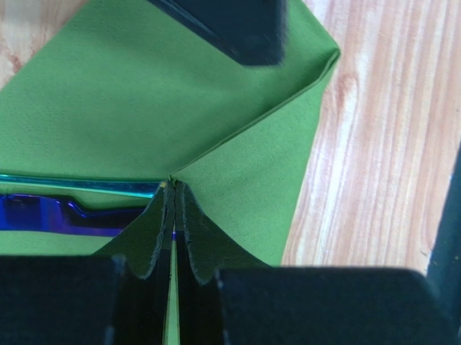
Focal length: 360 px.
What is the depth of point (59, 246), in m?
0.185
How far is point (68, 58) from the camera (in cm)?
16.3
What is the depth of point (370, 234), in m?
0.178
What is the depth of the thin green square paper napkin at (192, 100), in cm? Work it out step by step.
Actual span ≈ 13.2 cm
Endpoints: (35, 55), (313, 136)
Span in the image = √((313 − 35)² + (136 − 55)²) = 290 px
Distance = focal length × actual span / span in the image = 360 × 13.2 / 290 = 16.4 cm
